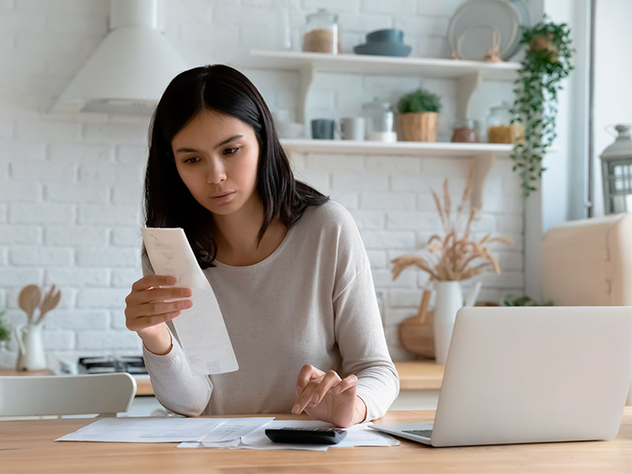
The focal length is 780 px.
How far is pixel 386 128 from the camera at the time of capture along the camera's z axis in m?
3.14

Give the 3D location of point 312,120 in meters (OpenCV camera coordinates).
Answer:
(-0.01, -0.46, 3.10)

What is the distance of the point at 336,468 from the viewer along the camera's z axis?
100 centimetres

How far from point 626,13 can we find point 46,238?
102 inches

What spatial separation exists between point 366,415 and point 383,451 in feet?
0.82

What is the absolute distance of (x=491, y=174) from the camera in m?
3.42

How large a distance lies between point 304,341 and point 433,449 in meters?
0.55

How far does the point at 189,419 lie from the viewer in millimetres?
1392

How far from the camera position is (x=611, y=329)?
1.13 m

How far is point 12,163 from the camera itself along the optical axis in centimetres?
305

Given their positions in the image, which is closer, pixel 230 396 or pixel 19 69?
pixel 230 396

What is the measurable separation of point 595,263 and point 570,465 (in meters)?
1.89

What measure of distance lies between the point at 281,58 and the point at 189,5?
45 centimetres

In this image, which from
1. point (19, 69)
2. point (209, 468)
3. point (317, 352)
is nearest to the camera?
point (209, 468)

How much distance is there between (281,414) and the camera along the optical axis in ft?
4.93

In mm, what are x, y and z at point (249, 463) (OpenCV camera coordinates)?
(-88, 299, 1028)

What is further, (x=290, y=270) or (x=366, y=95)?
(x=366, y=95)

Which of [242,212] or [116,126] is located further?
[116,126]

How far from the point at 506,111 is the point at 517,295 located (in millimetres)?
805

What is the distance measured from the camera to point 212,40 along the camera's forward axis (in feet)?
10.4

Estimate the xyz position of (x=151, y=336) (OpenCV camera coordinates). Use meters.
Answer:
(-0.30, 0.18, 1.43)

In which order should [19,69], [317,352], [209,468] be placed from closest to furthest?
[209,468], [317,352], [19,69]

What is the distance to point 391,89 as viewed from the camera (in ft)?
10.9
